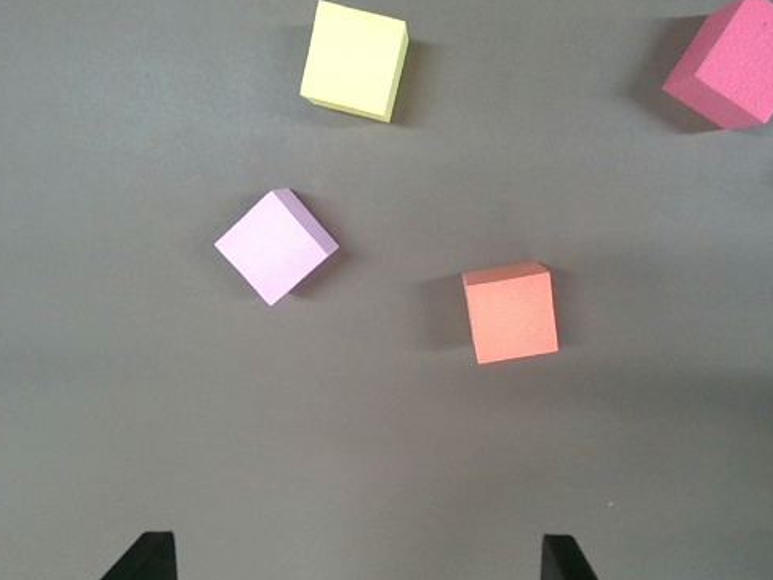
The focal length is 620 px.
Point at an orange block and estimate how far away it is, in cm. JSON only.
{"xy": [511, 308], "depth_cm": 45.3}
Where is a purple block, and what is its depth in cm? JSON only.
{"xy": [276, 244], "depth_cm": 45.4}
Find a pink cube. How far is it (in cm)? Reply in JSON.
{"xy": [749, 52], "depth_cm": 40.4}
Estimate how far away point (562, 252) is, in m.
0.504
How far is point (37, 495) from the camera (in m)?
0.584
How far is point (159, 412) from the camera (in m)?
0.557
